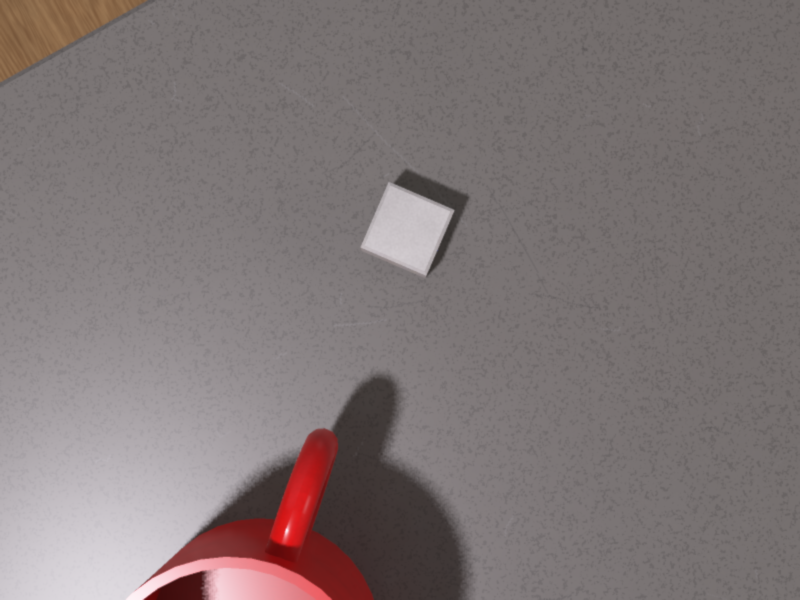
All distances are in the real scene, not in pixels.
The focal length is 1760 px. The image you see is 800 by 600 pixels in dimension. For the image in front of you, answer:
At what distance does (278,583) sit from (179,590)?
0.109 ft

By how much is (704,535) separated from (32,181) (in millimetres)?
256

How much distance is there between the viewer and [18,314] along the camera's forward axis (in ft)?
1.954

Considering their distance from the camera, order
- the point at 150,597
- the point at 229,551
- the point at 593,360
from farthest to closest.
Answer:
the point at 593,360 > the point at 150,597 > the point at 229,551

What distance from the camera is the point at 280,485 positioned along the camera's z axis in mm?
594

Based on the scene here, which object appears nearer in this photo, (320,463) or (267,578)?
(320,463)

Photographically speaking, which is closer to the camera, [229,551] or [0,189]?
[229,551]

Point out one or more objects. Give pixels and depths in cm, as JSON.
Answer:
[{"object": "mug", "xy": [275, 557], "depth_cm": 49.7}]

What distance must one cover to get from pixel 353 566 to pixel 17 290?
0.481 feet

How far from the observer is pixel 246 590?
58.9 centimetres

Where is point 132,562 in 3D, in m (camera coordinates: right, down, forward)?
(-0.090, 0.088, 0.593)

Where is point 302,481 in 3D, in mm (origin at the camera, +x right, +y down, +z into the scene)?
(-28, 52, 501)

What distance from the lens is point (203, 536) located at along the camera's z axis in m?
0.573

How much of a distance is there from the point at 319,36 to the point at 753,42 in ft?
0.483

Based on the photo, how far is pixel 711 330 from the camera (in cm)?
59.6

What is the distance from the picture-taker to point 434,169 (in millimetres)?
597

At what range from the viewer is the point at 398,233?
1.880 feet

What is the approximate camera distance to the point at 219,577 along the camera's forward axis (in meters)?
0.589
